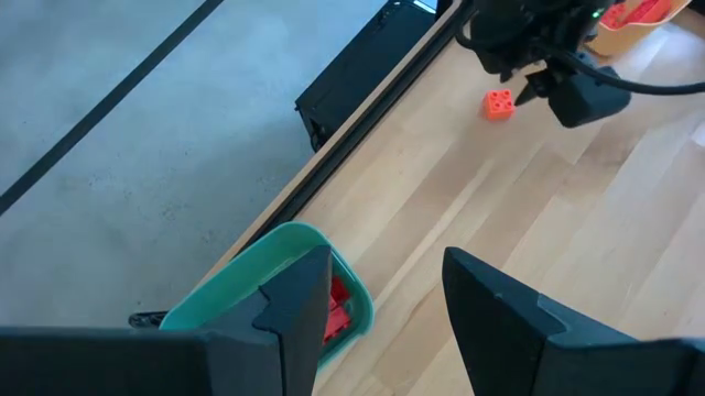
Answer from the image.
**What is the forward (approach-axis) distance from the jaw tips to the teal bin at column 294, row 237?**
27.1 centimetres

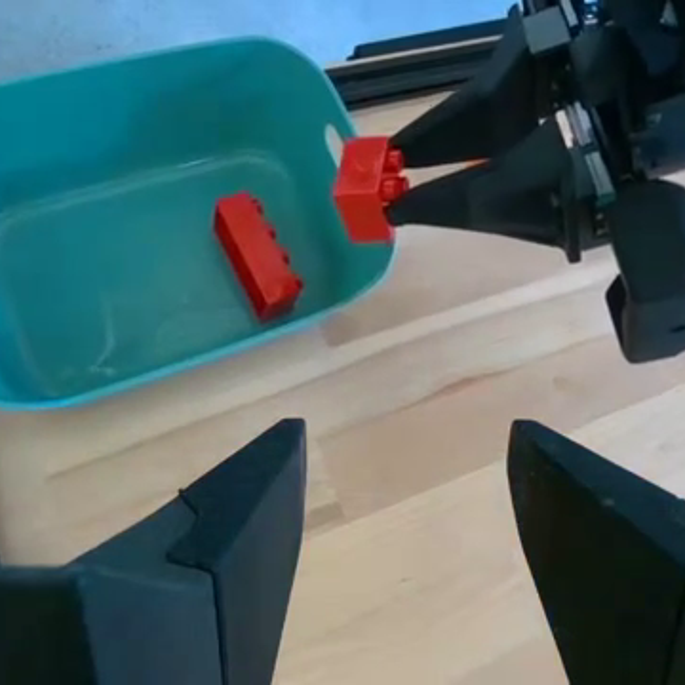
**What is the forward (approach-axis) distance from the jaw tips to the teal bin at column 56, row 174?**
25.2 centimetres

